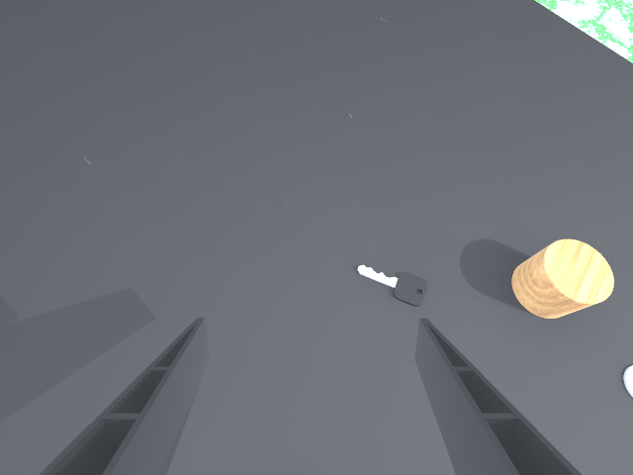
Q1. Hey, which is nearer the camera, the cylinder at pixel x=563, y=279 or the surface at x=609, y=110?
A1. cylinder at pixel x=563, y=279

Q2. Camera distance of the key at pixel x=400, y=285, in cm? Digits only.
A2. 25.3

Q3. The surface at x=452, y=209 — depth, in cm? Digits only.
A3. 28.6

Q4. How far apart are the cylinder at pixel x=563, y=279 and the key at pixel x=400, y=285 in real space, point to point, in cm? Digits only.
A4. 9.9

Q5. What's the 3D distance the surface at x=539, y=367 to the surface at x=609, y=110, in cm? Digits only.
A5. 26.8

